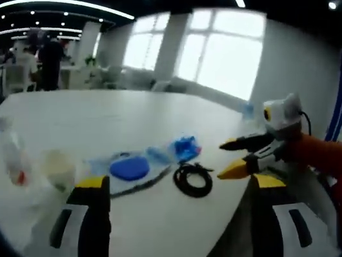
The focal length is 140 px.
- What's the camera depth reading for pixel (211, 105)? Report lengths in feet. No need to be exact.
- approximately 5 feet
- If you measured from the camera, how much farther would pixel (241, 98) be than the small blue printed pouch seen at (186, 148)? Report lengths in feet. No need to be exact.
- approximately 5 feet
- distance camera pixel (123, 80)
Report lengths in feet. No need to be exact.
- approximately 9 feet
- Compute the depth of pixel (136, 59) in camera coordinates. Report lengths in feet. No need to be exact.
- approximately 12 feet
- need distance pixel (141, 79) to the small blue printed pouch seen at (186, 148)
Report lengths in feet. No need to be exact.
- approximately 8 feet
